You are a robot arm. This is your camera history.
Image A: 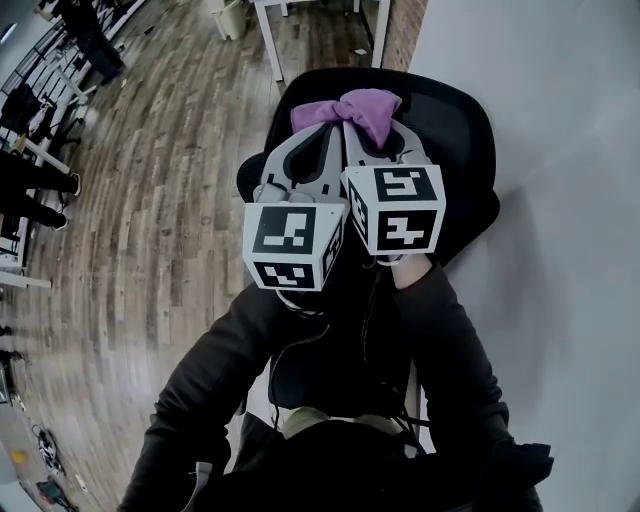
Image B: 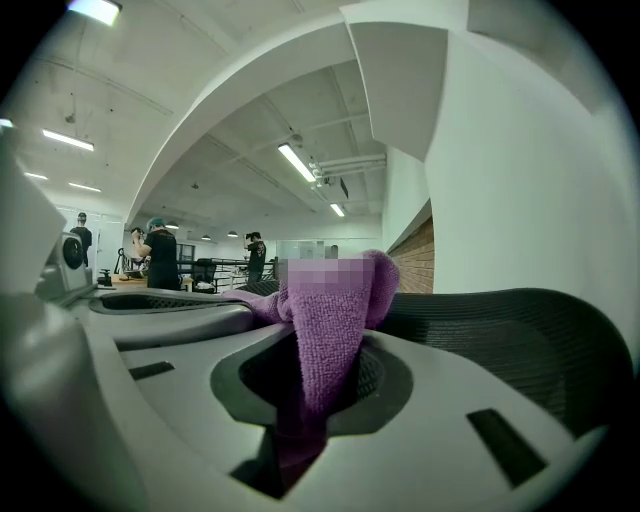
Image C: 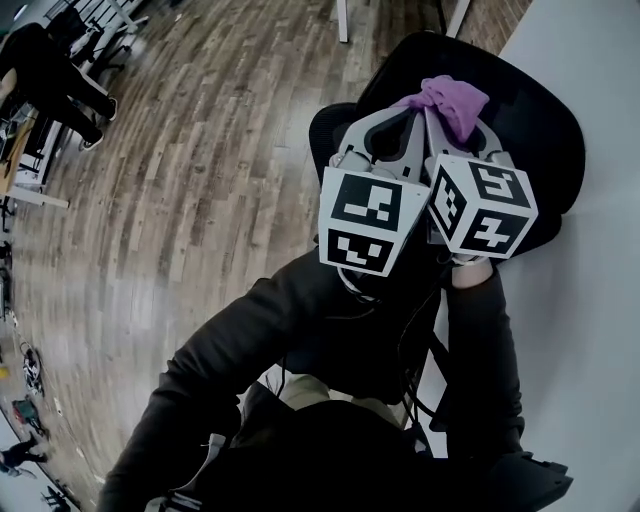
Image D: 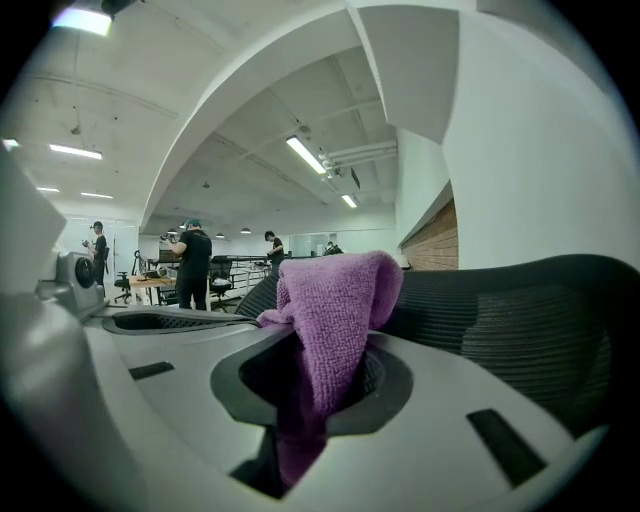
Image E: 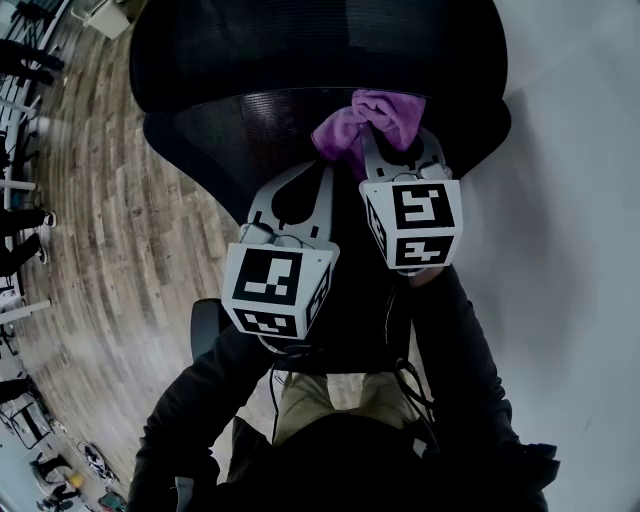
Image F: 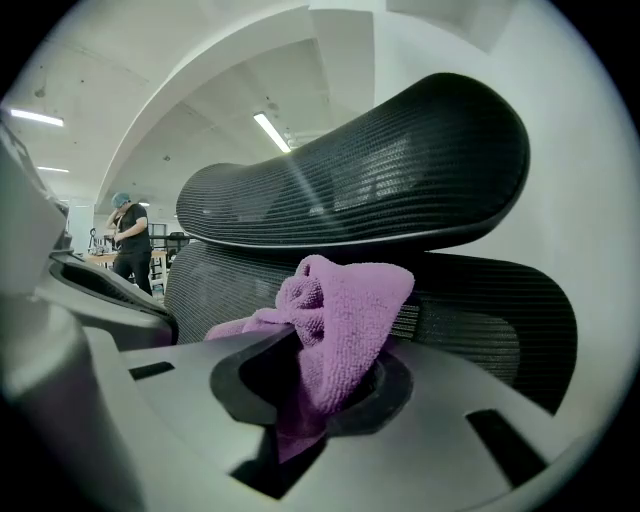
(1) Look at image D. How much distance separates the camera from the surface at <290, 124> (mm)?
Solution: Somewhere near 2019mm.
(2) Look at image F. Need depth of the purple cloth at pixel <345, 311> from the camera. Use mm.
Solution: Maybe 65mm.
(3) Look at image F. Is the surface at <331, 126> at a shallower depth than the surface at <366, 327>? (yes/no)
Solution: no
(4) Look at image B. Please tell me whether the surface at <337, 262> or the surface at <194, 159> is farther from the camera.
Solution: The surface at <194, 159> sits farther back.
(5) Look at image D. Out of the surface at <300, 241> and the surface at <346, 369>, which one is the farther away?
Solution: The surface at <300, 241> is more distant.
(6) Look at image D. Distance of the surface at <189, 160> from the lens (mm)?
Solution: Roughly 2429mm from the viewpoint.
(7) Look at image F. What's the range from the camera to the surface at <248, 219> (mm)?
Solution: It's about 155mm away.
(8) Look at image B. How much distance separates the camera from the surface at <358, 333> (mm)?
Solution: That's 72mm.
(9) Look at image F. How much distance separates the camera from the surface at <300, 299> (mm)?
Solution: The surface at <300, 299> sits about 90mm away.
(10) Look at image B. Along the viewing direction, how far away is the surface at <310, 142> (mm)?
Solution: It's roughly 2345mm from the lens.
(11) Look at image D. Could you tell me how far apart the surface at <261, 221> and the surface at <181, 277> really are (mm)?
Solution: 4054mm or so.
